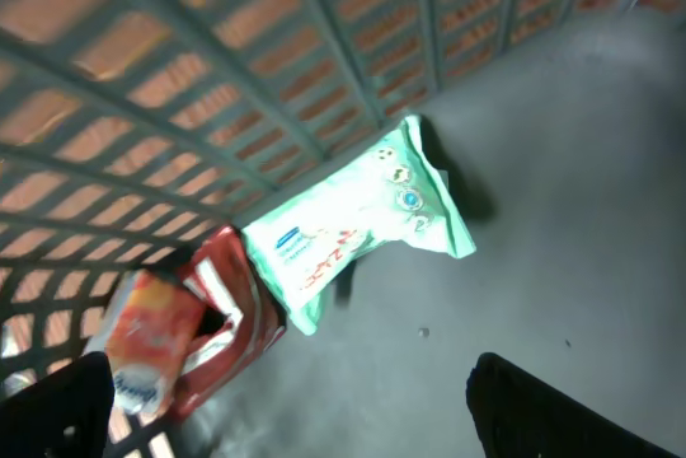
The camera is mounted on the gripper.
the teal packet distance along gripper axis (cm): 13
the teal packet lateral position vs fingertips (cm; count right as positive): 5
